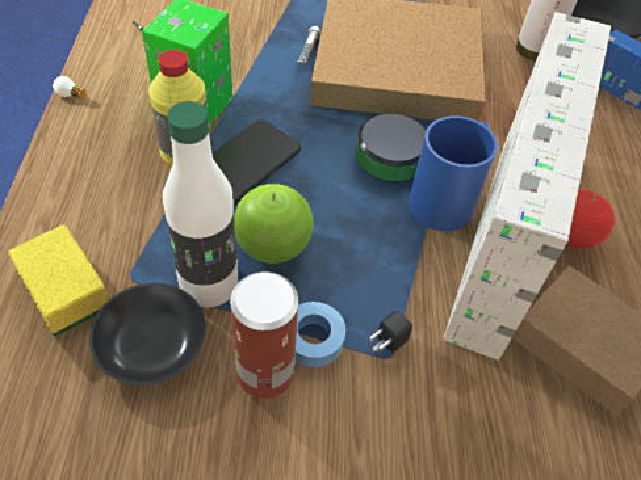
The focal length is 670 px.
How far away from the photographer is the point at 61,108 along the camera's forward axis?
825mm

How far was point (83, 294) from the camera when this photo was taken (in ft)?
2.042

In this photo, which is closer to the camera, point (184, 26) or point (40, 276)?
point (40, 276)

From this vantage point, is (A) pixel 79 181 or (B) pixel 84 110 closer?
(A) pixel 79 181

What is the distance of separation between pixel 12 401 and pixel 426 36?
657 mm

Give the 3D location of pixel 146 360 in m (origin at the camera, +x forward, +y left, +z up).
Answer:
(0.625, 0.163, -0.112)

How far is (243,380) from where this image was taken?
1.957 ft

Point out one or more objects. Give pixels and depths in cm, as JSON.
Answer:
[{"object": "box", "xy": [632, 70], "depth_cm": 85.9}]

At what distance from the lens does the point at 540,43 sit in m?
0.910

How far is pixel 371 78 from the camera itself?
828 mm

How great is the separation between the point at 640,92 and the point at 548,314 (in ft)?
1.296

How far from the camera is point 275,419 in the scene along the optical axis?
1.980 feet

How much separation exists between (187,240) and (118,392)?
6.18 inches

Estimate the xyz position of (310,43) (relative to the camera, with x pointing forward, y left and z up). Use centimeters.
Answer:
(90.5, 1.4, 26.8)

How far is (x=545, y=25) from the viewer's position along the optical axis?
2.912 feet

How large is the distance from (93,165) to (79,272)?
18.2 centimetres

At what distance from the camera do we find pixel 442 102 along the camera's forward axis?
0.823 m

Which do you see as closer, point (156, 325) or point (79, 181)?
point (156, 325)
